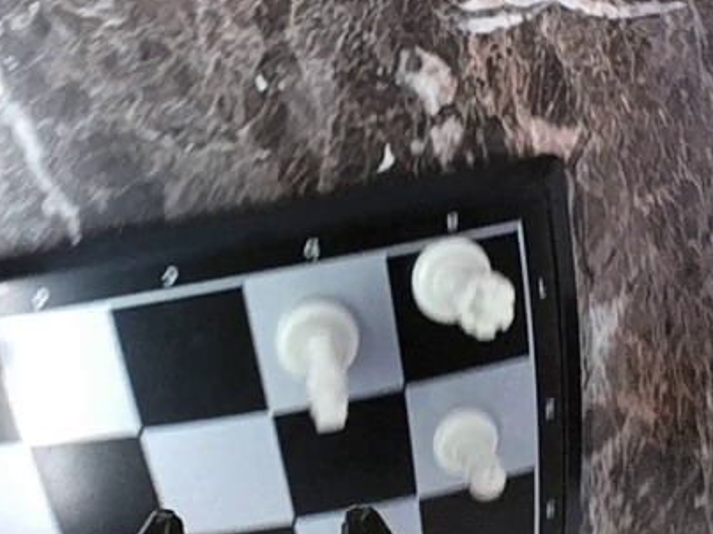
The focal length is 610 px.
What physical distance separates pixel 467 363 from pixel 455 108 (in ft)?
0.202

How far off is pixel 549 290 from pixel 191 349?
0.084m

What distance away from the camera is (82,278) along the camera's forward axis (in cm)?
12.6

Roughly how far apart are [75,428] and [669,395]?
16.9 centimetres

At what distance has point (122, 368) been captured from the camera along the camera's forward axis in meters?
0.131

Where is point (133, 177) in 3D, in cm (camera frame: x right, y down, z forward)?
(-5.4, -2.2, 13.9)

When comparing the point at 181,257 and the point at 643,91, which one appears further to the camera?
the point at 643,91

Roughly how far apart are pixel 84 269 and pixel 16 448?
5.2 cm

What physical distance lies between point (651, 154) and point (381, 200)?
0.083 m

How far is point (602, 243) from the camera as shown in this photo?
0.158 metres

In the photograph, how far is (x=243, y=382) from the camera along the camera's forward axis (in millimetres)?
135

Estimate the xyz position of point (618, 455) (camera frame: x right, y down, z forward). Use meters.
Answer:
(0.082, 0.058, 0.172)

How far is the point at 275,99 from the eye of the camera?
5.51 inches

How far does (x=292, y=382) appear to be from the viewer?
0.447 feet

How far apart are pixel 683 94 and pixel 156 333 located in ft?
0.507

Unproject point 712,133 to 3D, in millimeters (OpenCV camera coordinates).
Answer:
(106, -37, 156)

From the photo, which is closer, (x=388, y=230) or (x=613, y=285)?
(x=388, y=230)

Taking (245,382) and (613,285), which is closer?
(245,382)

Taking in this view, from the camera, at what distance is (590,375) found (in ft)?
0.541

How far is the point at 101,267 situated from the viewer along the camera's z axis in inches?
4.96

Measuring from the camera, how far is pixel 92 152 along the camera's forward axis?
137 mm
